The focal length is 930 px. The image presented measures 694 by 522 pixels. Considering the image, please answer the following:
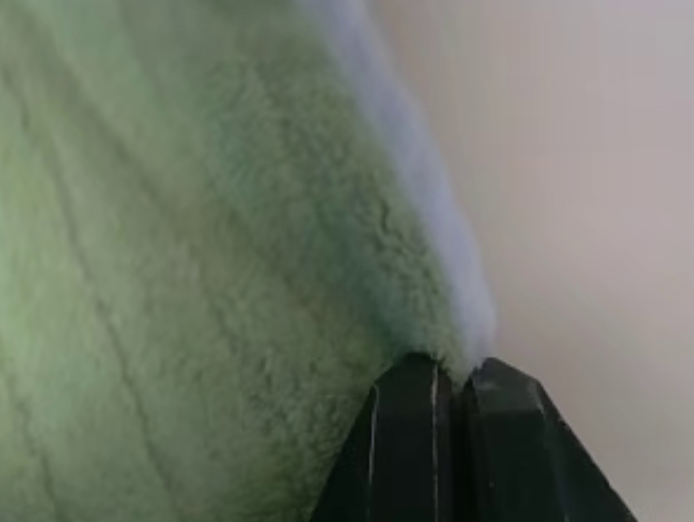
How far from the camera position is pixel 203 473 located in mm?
136

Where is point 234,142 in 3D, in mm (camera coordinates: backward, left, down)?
(-148, 18, -19)

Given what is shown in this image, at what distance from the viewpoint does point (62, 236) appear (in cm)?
14.4

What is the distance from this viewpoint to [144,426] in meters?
0.138

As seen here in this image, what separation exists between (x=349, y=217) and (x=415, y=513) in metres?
0.059

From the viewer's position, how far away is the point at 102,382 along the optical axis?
139 mm

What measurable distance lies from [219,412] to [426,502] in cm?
5.1

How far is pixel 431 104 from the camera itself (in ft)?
0.671

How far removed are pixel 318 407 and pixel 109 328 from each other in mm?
34

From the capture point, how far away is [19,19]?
6.02 inches

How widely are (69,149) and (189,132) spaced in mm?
19

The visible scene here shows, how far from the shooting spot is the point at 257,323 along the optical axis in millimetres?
140

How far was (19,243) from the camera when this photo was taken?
0.144 m

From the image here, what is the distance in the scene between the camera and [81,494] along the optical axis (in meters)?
0.136

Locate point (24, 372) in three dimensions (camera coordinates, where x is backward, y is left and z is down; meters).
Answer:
(-0.140, 0.049, 0.017)

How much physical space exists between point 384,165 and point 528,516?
0.069 meters

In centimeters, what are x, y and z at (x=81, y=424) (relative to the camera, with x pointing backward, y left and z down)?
(-13.8, 4.0, 2.5)

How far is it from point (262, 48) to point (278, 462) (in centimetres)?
6.7
